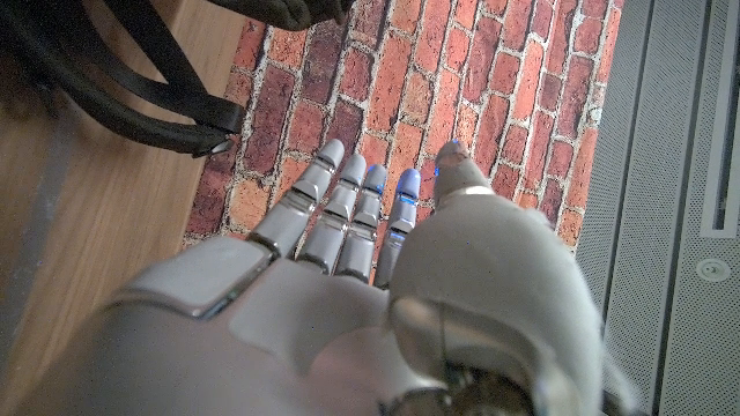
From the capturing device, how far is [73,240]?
224mm

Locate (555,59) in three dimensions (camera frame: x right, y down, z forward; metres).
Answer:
(0.454, -0.365, 0.643)

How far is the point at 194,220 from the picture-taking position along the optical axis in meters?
0.444

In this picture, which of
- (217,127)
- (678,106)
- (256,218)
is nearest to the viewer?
(217,127)

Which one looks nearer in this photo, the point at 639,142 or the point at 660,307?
the point at 660,307

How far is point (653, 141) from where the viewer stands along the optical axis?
110.2 centimetres

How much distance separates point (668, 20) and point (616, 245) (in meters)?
0.946

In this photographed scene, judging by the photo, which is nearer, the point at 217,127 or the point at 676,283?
the point at 217,127

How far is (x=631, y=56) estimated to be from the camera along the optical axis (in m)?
1.161

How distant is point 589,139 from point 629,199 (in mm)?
766

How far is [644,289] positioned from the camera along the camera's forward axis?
1039 mm

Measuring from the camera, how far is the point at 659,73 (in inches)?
44.24

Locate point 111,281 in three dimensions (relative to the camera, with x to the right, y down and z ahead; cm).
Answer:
(-29.2, 6.6, 28.5)

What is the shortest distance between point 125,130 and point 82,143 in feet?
0.182

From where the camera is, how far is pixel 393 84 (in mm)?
538

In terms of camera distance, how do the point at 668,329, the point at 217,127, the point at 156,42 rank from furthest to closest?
the point at 668,329, the point at 217,127, the point at 156,42

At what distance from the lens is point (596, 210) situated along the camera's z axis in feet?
4.076

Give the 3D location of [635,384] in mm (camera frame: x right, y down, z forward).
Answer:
(1022, 606, 1006)

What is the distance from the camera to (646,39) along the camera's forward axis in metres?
1.156

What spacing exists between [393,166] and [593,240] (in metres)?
1.239

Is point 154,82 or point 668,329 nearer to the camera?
point 154,82

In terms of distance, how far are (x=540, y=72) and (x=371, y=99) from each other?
0.441 m

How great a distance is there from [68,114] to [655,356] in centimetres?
161.0
